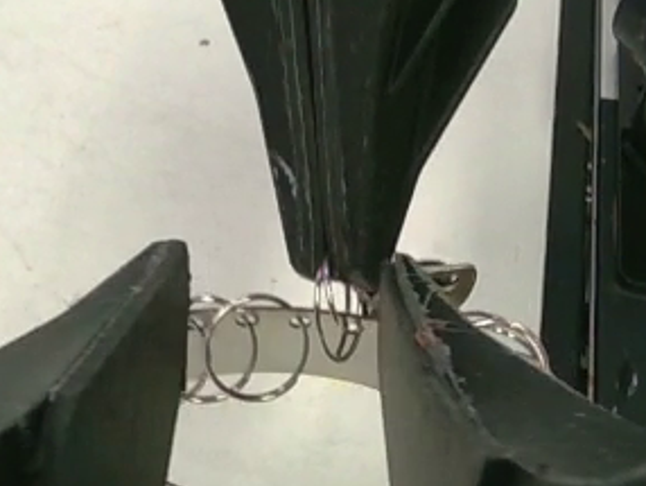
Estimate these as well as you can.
Now determine: point (545, 32) or point (310, 484), which is farther from the camera? point (545, 32)
Point (306, 419) is it farther from camera than point (342, 39)? yes
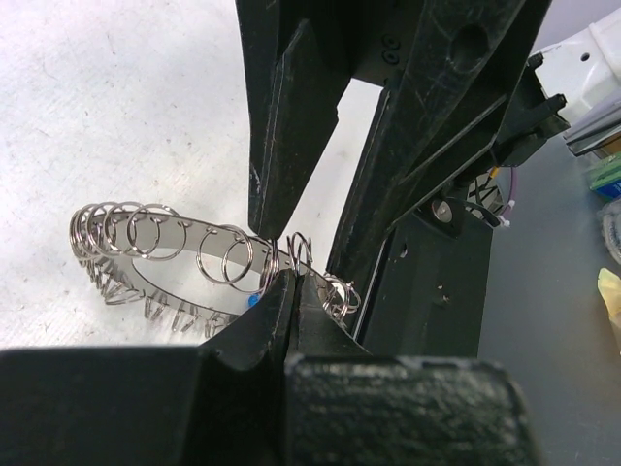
Now determine: point (433, 97) or point (179, 47), which is farther from the camera? point (179, 47)
Point (220, 153) is it farther from camera than point (561, 325)? no
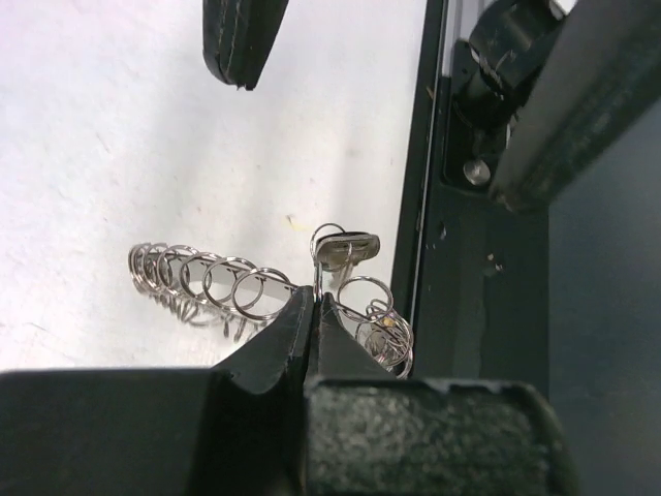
Now determine: point (143, 112) or point (271, 438), which is farther from the camera? point (143, 112)
Point (72, 421) is it farther from camera than point (555, 270)? no
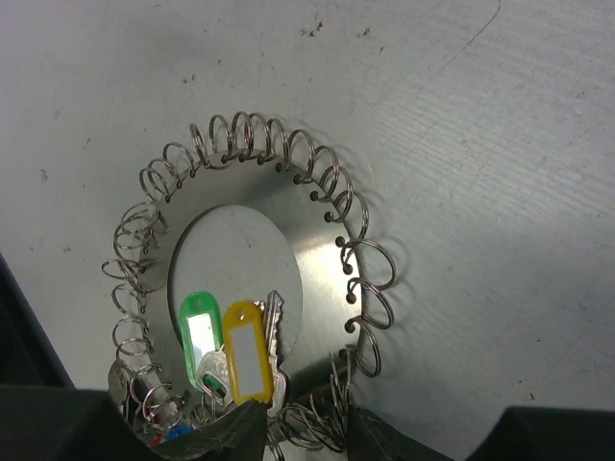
Now determine: point (159, 98) or point (377, 119), which is farther from the camera? point (159, 98)
Point (209, 206) is it farther from camera than point (544, 242)? yes
